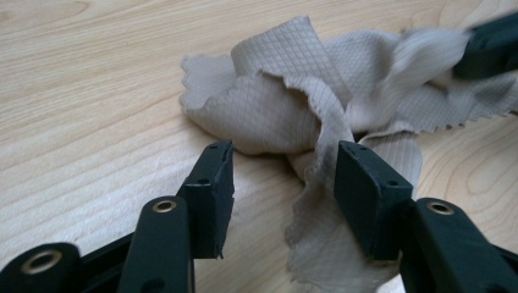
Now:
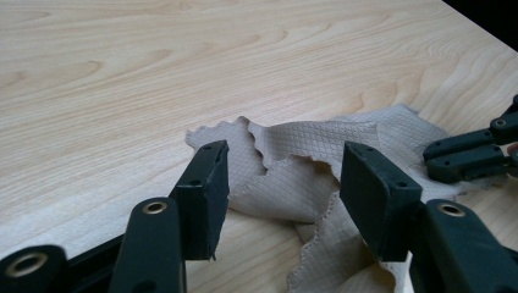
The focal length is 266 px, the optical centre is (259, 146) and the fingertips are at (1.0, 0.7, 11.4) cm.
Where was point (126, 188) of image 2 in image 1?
[116, 119]
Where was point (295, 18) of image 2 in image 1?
out of view
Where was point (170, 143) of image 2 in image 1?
[163, 77]
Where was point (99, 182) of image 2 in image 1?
[88, 113]
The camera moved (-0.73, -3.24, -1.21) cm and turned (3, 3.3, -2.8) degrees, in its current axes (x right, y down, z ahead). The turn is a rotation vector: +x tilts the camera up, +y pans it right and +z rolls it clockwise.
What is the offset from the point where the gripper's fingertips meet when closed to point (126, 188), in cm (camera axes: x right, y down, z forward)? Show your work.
In image 1: (116, 119)
Lens distortion: small
Corrected for the turn = (116, 119) rotated by (-3, -3.3, 2.8) degrees = (98, 125)
Shift in y = 125 - 188 = -63 px
Pixels from centre = 125 - 146 = -21 px
Depth = (focal length * move down - pixels from centre * move ahead) / shift = (266 * (-3.24) - (-21) * (-1.21)) / (-63) = (-861.84 - 25.41) / (-63) = -887.25 / (-63) = 14.1 cm
Right of the camera = (x - centre x) * depth / focal length = (126 - 259) * 14.1 / 266 = -7.0 cm
Down from the camera = (y - centre y) * depth / focal length = (188 - 146) * 14.1 / 266 = 2.2 cm
From the fingertips = (right, down, depth) - fingertips = (-7.0, 2.2, 14.1) - (1.0, 0.7, 11.4) = (-8.0, 1.5, 2.7) cm
Between the fingers? no
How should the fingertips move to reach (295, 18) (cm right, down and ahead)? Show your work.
In image 1: out of view, so can't triangulate
Estimated depth: about 28.1 cm
Right of the camera = (x - centre x) * depth / focal length = (295 - 259) * 28.1 / 266 = 3.8 cm
Down from the camera = (y - centre y) * depth / focal length = (18 - 146) * 28.1 / 266 = -13.5 cm
From the fingertips = (right, down, depth) - fingertips = (3.8, -13.5, 28.1) - (1.0, 0.7, 11.4) = (2.8, -14.2, 16.7) cm
Between the fingers? no
